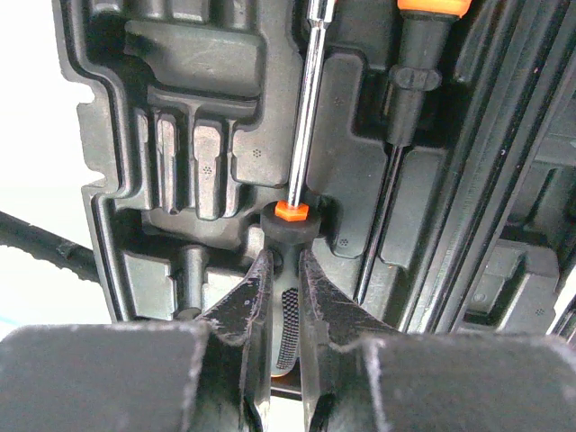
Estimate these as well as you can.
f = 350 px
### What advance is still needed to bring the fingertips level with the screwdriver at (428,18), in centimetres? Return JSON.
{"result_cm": 2.8}

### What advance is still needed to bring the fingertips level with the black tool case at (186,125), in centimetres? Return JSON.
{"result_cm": 3.0}

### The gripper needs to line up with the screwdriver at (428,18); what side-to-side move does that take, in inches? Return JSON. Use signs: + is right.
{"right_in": 1.7}

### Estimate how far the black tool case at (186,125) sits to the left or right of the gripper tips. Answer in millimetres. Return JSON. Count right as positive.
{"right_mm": -38}

